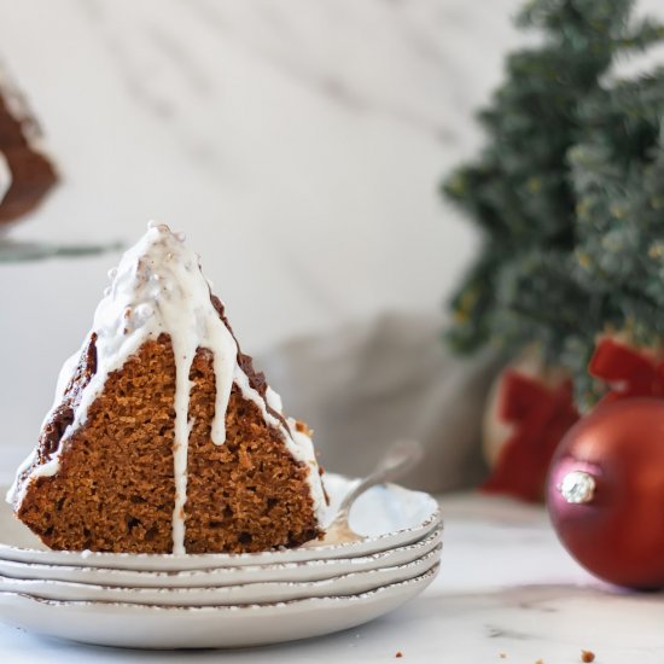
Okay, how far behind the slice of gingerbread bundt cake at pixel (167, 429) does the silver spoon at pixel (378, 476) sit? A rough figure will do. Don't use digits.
nine centimetres

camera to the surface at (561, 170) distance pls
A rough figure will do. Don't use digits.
eighty-three centimetres

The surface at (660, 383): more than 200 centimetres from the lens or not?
nope

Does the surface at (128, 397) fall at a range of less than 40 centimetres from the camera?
nope

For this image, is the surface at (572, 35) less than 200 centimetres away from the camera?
yep

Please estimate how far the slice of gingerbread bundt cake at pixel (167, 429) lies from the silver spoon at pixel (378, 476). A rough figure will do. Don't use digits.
eleven centimetres

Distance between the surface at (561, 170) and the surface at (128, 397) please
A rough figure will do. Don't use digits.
thirty-four centimetres

